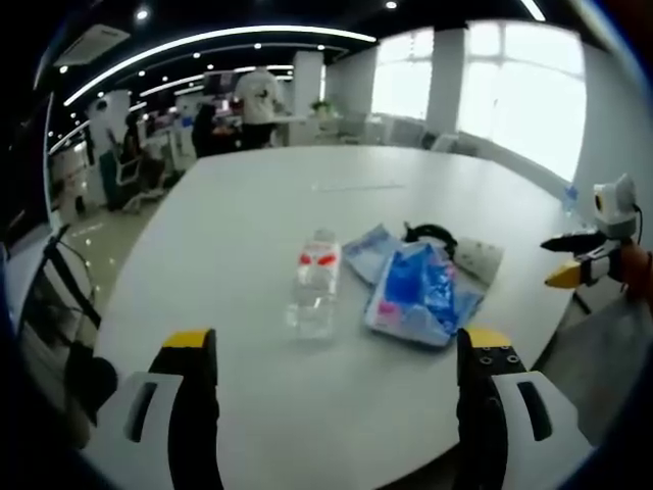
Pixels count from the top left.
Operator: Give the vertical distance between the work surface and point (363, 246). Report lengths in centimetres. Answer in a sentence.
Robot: Measured up from the work surface, point (363, 246) is at 1.7 cm.
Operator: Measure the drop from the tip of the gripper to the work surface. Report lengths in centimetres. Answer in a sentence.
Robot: The fingertips are 10.5 cm off the work surface.
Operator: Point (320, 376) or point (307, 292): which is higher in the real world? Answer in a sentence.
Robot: The one that's higher is point (307, 292).
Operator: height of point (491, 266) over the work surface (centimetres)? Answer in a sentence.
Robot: Point (491, 266) is 4.3 cm above the work surface.
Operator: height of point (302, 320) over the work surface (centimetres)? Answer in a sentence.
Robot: Point (302, 320) is 1.6 cm above the work surface.
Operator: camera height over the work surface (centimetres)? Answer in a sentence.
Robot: The camera is 21.8 cm above the work surface.
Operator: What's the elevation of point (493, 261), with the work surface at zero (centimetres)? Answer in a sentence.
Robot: Relative to the work surface, the height of point (493, 261) is 5.2 cm.
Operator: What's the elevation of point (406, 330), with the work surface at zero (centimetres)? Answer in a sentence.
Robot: Relative to the work surface, the height of point (406, 330) is 2.7 cm.
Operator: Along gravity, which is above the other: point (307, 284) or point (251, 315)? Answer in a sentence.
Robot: The one that's higher is point (307, 284).
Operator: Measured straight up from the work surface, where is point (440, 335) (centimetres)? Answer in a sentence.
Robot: Point (440, 335) is 3.2 cm above the work surface.
